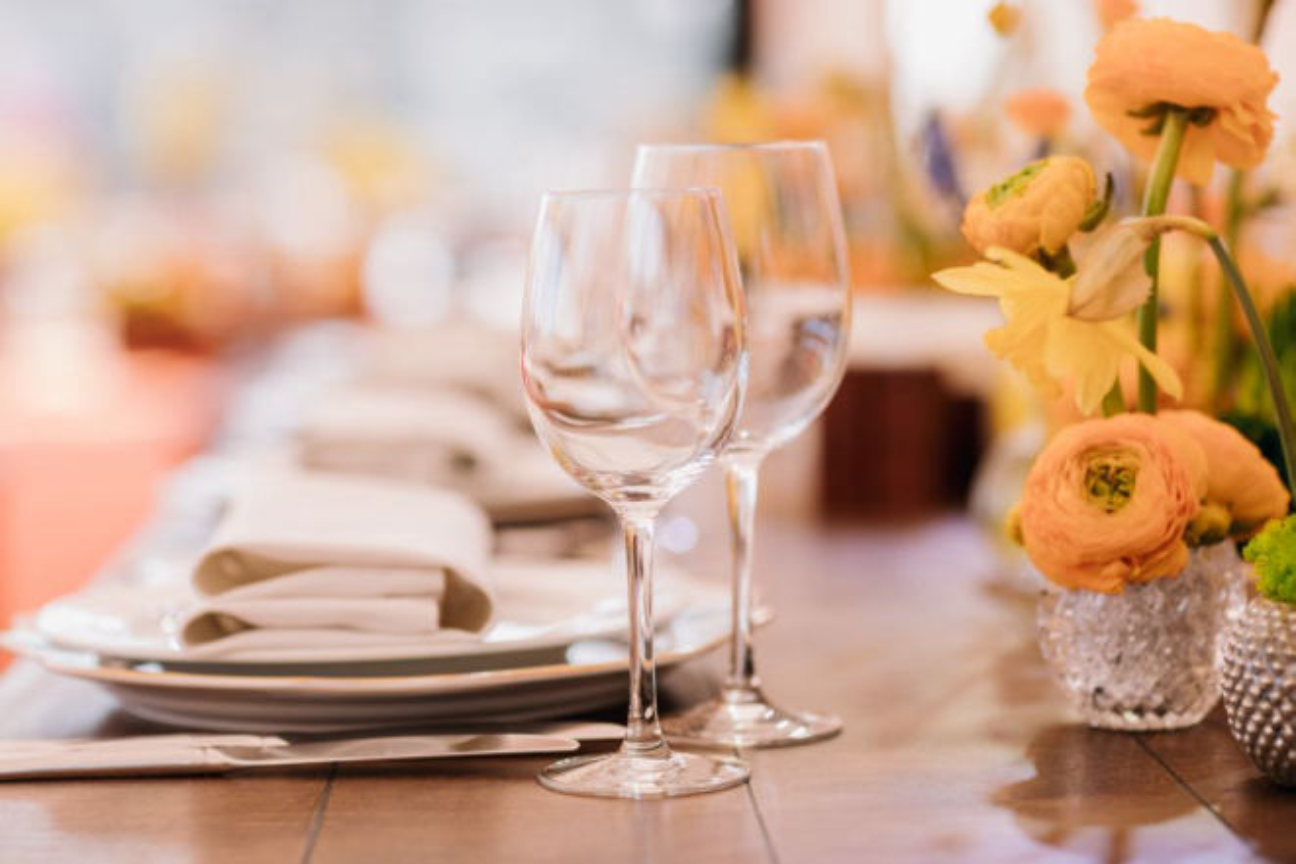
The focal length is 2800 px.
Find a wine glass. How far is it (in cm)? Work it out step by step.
Position in the image: (634, 412)
Opposite edges: (628, 194), (646, 794)
Span in the image = sqrt((646 - 628)^2 + (794 - 194)^2) = 600 px
True span: about 19.7 cm
Depth = focal length * true span / span in the image = 2800 * 19.7 / 600 = 91.9 cm
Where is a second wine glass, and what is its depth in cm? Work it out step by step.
Position in the image: (775, 383)
Opposite edges: (757, 741), (775, 147)
Span in the image = sqrt((775 - 757)^2 + (741 - 147)^2) = 594 px
True span: about 22.2 cm
Depth = focal length * true span / span in the image = 2800 * 22.2 / 594 = 104.6 cm
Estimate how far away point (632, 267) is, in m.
0.914
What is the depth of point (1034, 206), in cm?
98.7
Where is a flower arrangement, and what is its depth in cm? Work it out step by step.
Position in the image: (1110, 322)
Opposite edges: (1116, 10), (1140, 727)
Span in the image = sqrt((1140 - 1116)^2 + (727 - 10)^2) = 717 px
True span: about 25.5 cm
Depth = focal length * true span / span in the image = 2800 * 25.5 / 717 = 99.6 cm
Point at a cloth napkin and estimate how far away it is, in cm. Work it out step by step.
Position in the image: (340, 567)
Opposite edges: (195, 582), (489, 555)
Span in the image = sqrt((489 - 195)^2 + (582 - 555)^2) = 295 px
True span: about 11.0 cm
Depth = focal length * true span / span in the image = 2800 * 11.0 / 295 = 104.4 cm
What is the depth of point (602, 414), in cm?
91.6
